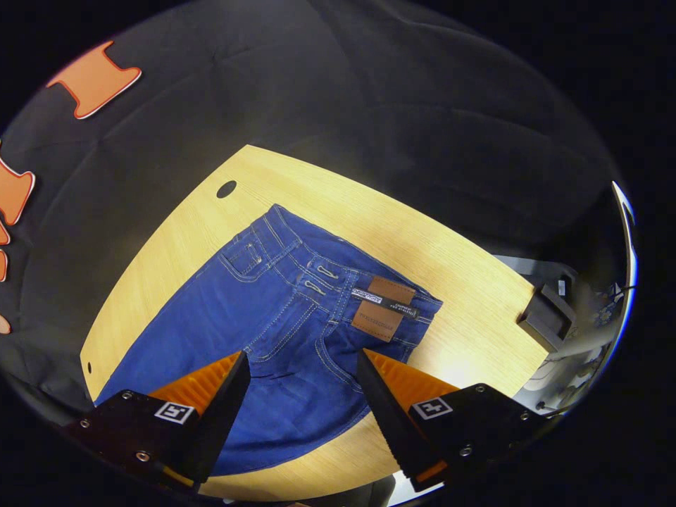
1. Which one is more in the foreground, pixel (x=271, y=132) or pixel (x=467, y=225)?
pixel (x=271, y=132)
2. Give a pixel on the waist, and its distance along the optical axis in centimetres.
(x=337, y=282), 23.2 cm
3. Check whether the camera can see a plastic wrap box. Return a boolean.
false
